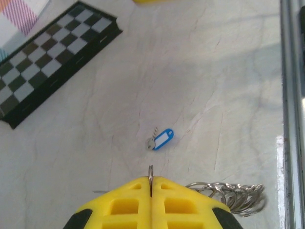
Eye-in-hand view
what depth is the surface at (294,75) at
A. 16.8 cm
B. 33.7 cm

B

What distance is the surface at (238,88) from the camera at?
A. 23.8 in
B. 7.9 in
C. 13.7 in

C

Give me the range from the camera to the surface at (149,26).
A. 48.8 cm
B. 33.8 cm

A

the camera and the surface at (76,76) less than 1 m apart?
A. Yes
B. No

A

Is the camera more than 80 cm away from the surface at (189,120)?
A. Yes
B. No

B

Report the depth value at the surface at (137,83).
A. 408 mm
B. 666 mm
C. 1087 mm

A

